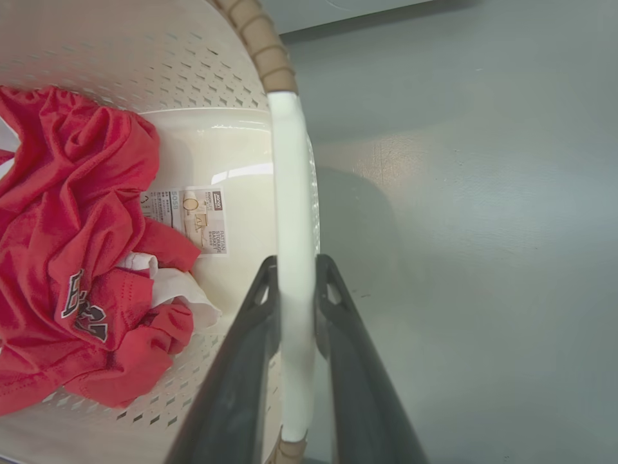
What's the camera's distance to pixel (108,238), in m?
about 0.196 m

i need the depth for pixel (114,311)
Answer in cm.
about 19.5 cm

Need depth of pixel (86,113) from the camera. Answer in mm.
about 199 mm

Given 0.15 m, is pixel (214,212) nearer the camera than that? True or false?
false

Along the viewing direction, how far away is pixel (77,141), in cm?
about 19.3 cm

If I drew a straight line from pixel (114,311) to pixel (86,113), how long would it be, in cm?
about 12.8 cm

